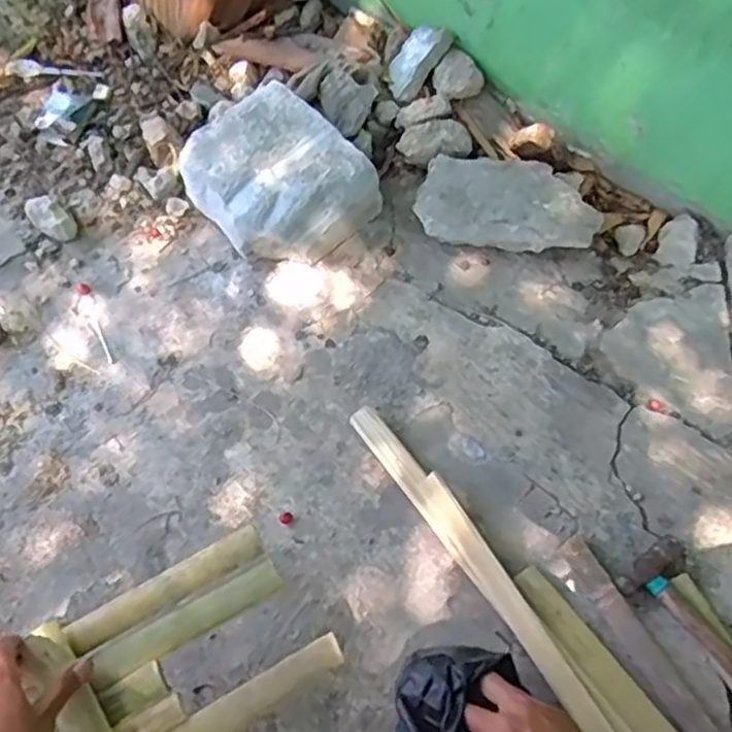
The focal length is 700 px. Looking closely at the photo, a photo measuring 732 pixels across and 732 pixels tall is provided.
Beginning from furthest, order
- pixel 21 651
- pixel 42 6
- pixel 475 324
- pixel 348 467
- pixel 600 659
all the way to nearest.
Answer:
pixel 42 6 → pixel 475 324 → pixel 348 467 → pixel 600 659 → pixel 21 651

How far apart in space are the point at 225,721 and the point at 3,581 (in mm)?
332

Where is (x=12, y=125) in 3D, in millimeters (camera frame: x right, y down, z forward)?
(-566, -386, 1121)

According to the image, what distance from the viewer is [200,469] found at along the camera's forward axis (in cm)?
82.6

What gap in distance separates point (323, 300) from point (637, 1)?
1.680 feet

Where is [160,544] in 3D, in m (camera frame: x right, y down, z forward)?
(-0.229, 0.199, 0.779)

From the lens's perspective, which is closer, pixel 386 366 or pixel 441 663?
pixel 441 663

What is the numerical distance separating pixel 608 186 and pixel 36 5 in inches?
38.97

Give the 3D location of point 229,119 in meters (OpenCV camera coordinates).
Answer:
(-0.191, -0.345, 0.977)

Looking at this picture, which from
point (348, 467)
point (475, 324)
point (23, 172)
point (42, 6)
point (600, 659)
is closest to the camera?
point (600, 659)

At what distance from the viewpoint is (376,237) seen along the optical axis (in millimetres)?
982

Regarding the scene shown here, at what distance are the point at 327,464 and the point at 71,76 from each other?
0.81 meters

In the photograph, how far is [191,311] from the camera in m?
0.95

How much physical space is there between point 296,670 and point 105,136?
85.3cm

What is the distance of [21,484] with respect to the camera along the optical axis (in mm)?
835

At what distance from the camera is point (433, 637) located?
0.72 metres

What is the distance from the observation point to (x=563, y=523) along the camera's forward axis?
0.77 metres

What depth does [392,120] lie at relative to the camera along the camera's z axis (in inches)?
41.80

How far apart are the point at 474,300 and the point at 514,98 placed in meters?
0.34

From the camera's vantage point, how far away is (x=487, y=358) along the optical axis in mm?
877

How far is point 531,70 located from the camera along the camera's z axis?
99.8 centimetres

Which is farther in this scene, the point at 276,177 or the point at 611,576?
the point at 276,177

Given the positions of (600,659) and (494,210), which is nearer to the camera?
(600,659)
